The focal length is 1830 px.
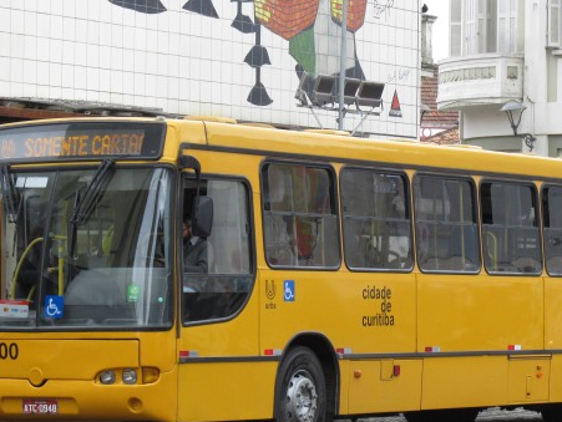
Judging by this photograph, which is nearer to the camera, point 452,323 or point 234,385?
point 234,385

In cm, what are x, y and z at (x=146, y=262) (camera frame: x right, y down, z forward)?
(-114, 43, 1551)

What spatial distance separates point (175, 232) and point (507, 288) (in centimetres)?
567

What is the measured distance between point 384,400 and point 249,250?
2.61 m

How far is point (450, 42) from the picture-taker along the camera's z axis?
42.8 meters

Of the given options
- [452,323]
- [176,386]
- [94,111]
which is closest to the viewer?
[176,386]

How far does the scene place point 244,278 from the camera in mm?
16323

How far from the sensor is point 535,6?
40.3m

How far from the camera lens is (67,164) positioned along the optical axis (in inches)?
635

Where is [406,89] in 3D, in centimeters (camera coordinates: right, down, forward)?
(222, -216, 3234)

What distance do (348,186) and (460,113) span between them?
999 inches

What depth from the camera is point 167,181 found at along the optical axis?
1572 centimetres

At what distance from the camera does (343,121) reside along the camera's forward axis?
29004mm

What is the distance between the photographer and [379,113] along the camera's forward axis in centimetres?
3152

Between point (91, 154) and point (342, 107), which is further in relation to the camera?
point (342, 107)

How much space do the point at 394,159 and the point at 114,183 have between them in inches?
147

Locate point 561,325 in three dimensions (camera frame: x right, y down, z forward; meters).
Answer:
(3.22, 1.32, 20.97)

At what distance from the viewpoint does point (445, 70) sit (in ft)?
137

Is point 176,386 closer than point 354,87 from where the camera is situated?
Yes

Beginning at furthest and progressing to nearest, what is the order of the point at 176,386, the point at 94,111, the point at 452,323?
the point at 94,111, the point at 452,323, the point at 176,386

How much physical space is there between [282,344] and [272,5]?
13374mm

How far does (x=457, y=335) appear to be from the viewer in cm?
1927

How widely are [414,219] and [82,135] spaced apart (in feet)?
13.3
